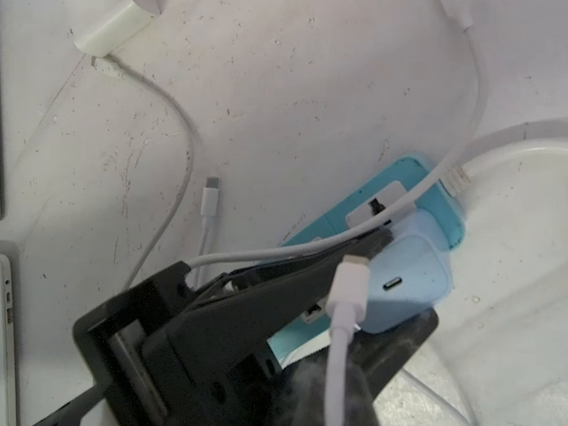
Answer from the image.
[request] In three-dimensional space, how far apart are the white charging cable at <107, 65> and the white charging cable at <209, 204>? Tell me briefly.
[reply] About 0.131 meters, straight-line.
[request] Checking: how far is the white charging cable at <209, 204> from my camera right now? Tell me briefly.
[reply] Roughly 0.256 meters.
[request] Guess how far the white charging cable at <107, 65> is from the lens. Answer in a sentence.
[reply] It's 0.284 meters away.
